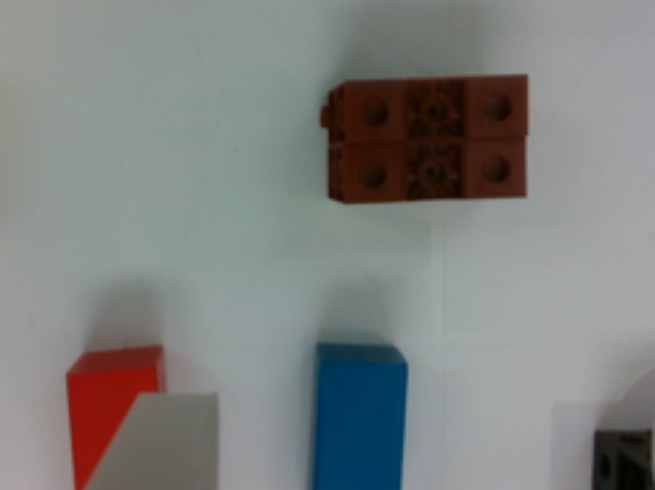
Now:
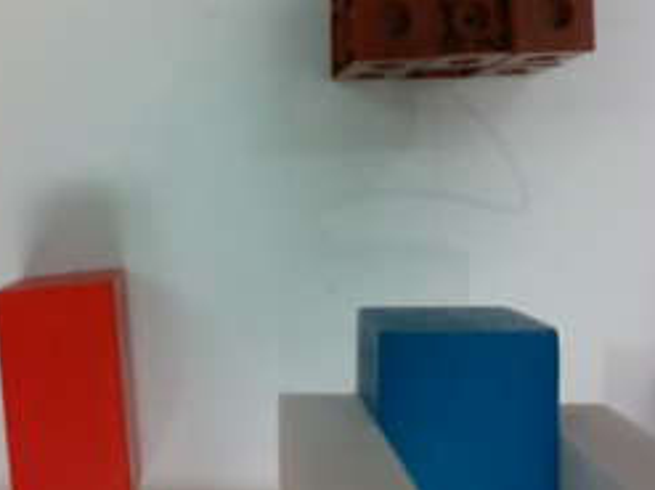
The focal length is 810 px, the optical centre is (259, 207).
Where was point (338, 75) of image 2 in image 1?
[333, 198]
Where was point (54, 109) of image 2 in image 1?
[110, 222]
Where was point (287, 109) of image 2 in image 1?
[293, 223]
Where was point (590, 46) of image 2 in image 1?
[522, 192]
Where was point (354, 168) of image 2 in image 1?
[345, 269]
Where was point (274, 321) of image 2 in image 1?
[280, 389]
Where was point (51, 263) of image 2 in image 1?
[106, 341]
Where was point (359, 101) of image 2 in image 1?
[350, 217]
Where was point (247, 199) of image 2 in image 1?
[260, 293]
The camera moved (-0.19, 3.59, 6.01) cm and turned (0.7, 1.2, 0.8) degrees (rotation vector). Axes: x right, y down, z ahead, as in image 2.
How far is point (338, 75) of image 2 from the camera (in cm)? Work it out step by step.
Same point in image 1: (333, 198)
Lens distortion: small
With the camera's turn undone = (333, 198) rotated by (-0.7, -1.2, -0.8) degrees = (316, 207)
Parallax in y = 207 - 75 = 132 px
Pixels from centre = 207 - 207 = 0 px
Depth = (focal length * move down - pixels from centre * move ahead) / parallax = (810 * 3.59 - 0 * 6.01) / 132 = (2907.9 - 0) / 132 = 2907.9 / 132 = 22.0 cm
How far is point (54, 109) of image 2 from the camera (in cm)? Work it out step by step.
Same point in image 1: (110, 222)
Lens distortion: small
With the camera's turn undone = (110, 222) rotated by (-0.7, -1.2, -0.8) degrees = (93, 234)
Parallax in y = 234 - 109 = 125 px
Pixels from centre = 234 - 207 = 27 px
Depth = (focal length * move down - pixels from centre * move ahead) / parallax = (810 * 3.59 - 27 * 6.01) / 125 = (2907.9 - 162.27) / 125 = 2745.63 / 125 = 22.0 cm
